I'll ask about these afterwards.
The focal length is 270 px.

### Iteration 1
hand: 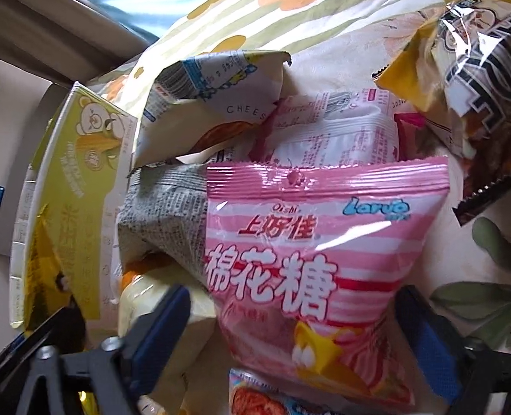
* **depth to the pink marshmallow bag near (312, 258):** 8 cm

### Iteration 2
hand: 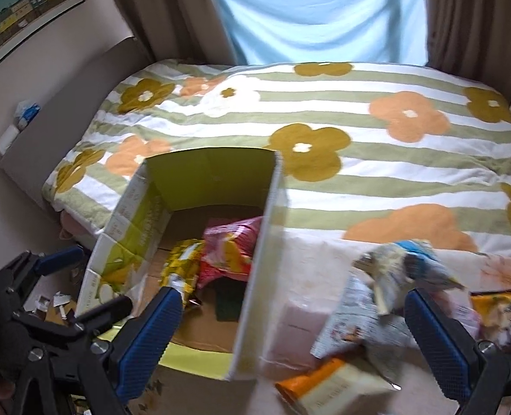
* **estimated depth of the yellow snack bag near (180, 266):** 37 cm
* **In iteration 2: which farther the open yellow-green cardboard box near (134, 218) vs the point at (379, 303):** the open yellow-green cardboard box near (134, 218)
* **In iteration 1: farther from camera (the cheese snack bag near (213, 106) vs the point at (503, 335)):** the cheese snack bag near (213, 106)
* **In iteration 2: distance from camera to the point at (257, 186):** 43 cm
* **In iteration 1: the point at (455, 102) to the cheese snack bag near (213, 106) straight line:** 14 cm
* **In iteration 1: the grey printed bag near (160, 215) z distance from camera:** 14 cm
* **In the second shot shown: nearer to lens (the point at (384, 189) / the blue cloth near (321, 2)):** the point at (384, 189)
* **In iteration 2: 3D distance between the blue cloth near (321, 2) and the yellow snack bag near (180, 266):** 135 cm
